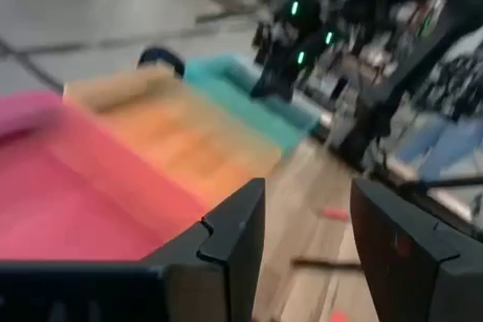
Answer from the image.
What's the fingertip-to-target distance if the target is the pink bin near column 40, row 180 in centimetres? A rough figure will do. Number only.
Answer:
37
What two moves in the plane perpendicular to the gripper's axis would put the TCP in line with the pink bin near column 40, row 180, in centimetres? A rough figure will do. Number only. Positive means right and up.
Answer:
(-27, -11)
